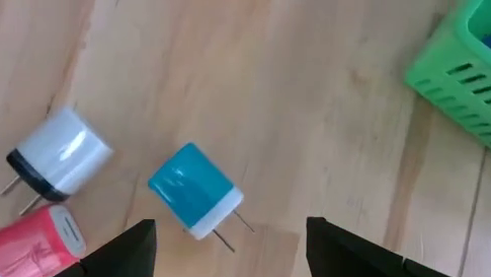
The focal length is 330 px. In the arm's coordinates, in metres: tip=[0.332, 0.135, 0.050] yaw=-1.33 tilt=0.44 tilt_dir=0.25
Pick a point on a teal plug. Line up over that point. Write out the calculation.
Teal plug: pixel (192, 193)
Spot straight below the gripper: (228, 224)
Gap right in the image ~ -0.017 m
Gap up in the image ~ 0.014 m
Image right, in the arm's axes = (cos(yaw), sin(yaw)) = (cos(-1.33), sin(-1.33)) = (0.238, -0.971)
Image up, in the arm's axes = (-sin(yaw), cos(yaw)) = (0.971, 0.238)
Move = gap right * image right + gap up * image up = -0.017 * (0.238, -0.971) + 0.014 * (0.971, 0.238) = (0.010, 0.020) m
New position = tip + move = (0.332, 0.135) + (0.010, 0.020) = (0.342, 0.155) m
Length of the move = sqrt(0.010**2 + 0.020**2) = 0.022 m
Lined up to begin with (within 0.02 m)? 0.022 >= 0.02, so no
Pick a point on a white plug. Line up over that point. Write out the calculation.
White plug: pixel (59, 152)
Spot straight below the gripper: (228, 224)
Gap right in the image ~ -0.075 m
Gap up in the image ~ 0.033 m
Image right, in the arm's axes = (cos(yaw), sin(yaw)) = (cos(-1.33), sin(-1.33)) = (0.238, -0.971)
Image up, in the arm's axes = (-sin(yaw), cos(yaw)) = (0.971, 0.238)
Move = gap right * image right + gap up * image up = -0.075 * (0.238, -0.971) + 0.033 * (0.971, 0.238) = (0.014, 0.081) m
New position = tip + move = (0.332, 0.135) + (0.014, 0.081) = (0.346, 0.216) m
Length of the move = sqrt(0.014**2 + 0.081**2) = 0.082 m
Lined up to begin with (within 0.02 m)? 0.082 >= 0.02, so no
